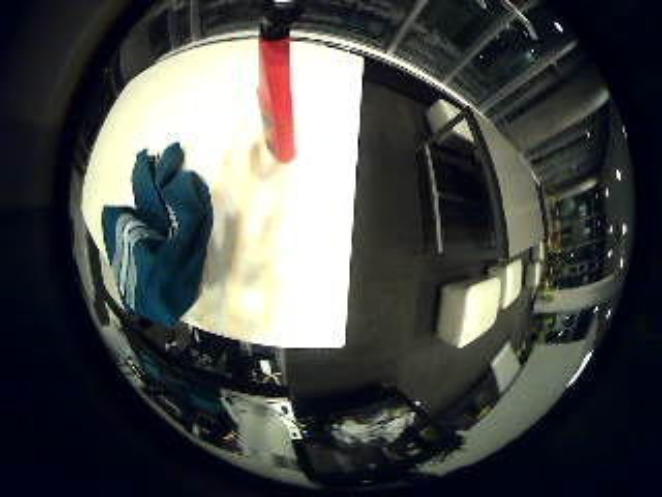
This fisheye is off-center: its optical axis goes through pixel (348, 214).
Which is further into the scene, the surface at 238,295 or the surface at 431,208? the surface at 431,208
If I'm looking through this camera, how far away is the surface at 425,187? about 126.2 centimetres
Does the surface at 429,251 fall at a range of less than 70 centimetres from the camera? True or false? false
Need depth of the surface at 443,272 from the camera. about 113.2 centimetres
From this vantage point, how far off is the surface at 400,235? about 107.5 centimetres
Can you tell how far the surface at 447,208 is from the camera? about 127.3 centimetres
